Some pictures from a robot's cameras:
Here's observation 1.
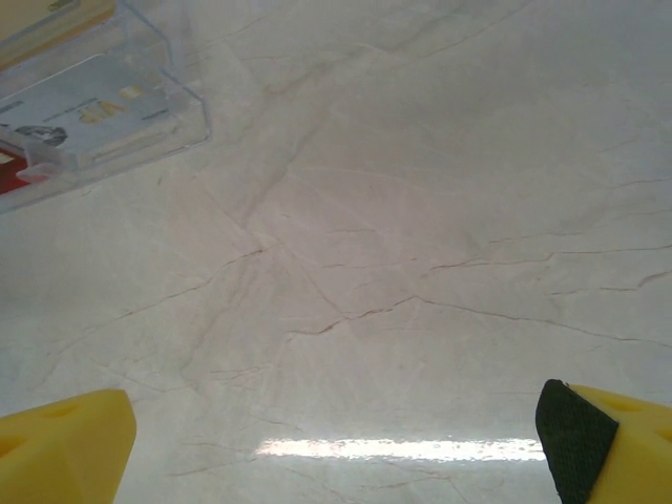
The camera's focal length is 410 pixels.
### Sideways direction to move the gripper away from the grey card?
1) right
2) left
1

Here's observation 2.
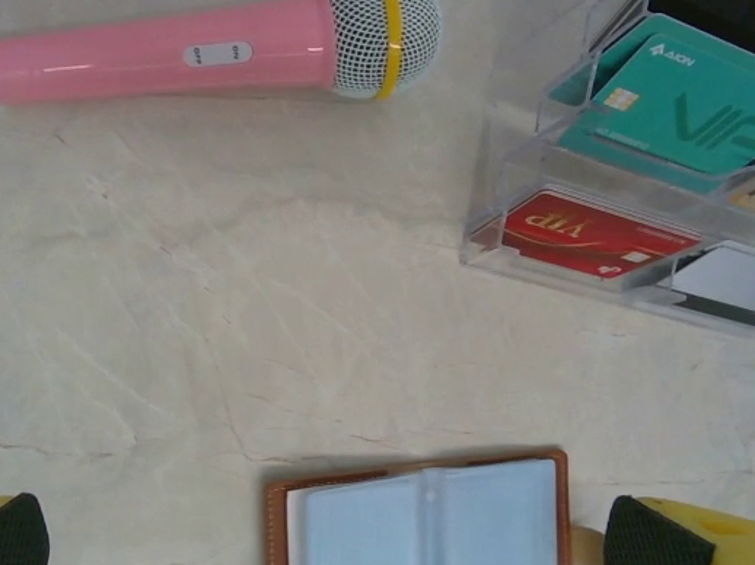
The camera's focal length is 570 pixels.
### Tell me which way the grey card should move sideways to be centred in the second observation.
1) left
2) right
1

